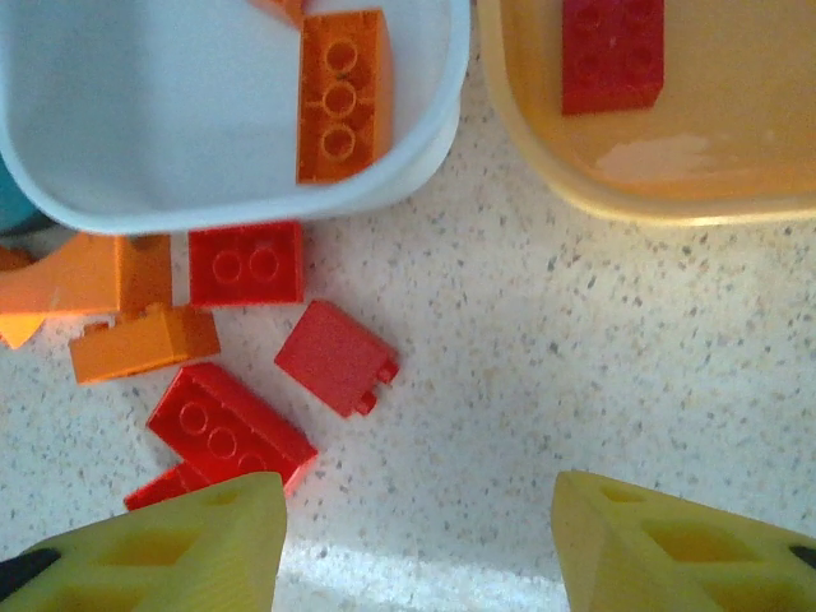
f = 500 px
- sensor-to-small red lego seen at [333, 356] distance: 19.4 cm
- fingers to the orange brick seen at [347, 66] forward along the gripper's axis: 13.9 cm
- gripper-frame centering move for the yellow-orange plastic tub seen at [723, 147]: 10.9 cm right and 4.7 cm up
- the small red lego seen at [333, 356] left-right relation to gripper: Left
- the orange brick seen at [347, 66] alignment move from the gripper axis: 2.5 cm left and 7.2 cm up
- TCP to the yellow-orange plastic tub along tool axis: 11.4 cm
